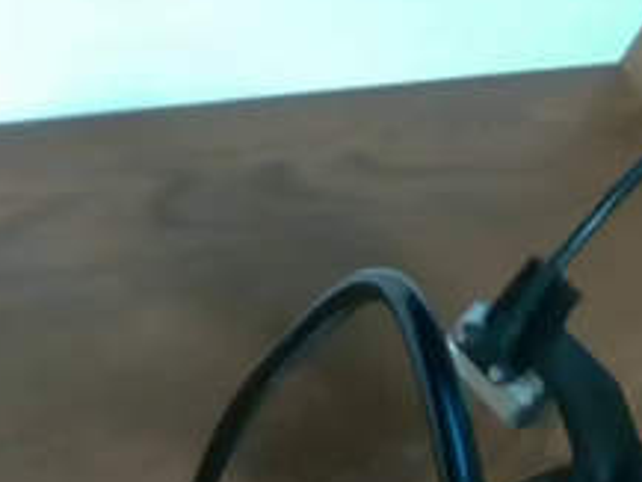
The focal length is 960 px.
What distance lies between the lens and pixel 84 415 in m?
0.552

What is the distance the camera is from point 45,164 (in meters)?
0.656

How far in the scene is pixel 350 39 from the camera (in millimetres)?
769

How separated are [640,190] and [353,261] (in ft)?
1.094

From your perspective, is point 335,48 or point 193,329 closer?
point 193,329

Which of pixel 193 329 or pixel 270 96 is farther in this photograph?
pixel 270 96

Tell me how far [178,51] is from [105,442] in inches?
11.07

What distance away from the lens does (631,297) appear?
77.2cm

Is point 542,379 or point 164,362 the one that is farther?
point 164,362

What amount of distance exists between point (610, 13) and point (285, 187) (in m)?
0.414

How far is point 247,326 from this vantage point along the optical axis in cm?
62.6

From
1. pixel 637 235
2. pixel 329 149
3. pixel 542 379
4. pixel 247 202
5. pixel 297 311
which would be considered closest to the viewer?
pixel 542 379

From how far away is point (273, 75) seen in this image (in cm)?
75.9

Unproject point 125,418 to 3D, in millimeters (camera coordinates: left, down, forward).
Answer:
(107, 100, 559)

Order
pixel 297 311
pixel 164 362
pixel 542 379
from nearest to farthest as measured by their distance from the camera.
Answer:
pixel 542 379 → pixel 164 362 → pixel 297 311

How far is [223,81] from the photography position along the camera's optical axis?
0.737m

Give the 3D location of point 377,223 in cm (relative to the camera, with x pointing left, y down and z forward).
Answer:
(-4.4, -1.3, 72.7)

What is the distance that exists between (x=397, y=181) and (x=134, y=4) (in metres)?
0.238

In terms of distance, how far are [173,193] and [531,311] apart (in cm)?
40.3

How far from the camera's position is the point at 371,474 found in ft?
1.923

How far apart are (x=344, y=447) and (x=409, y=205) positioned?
0.753 ft

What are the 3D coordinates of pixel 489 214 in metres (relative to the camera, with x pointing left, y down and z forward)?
(-0.139, -0.022, 0.780)

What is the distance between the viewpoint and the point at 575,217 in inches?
32.17
